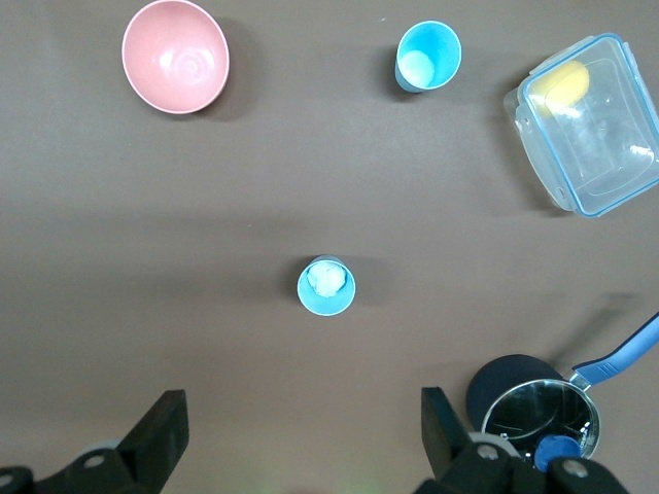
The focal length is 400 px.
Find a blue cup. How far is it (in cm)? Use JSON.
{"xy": [428, 56], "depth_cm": 54.1}
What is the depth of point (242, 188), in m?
0.582
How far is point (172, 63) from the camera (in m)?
0.537
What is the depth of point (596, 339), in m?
0.631
